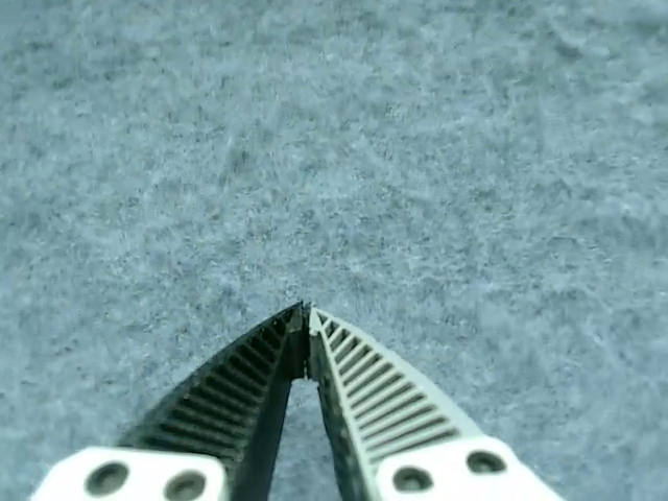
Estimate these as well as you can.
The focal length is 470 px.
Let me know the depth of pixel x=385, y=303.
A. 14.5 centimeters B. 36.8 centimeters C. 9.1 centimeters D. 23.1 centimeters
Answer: A
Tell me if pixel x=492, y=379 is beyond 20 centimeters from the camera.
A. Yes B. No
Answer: B
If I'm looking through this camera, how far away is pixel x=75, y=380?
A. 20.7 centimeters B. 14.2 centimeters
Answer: B
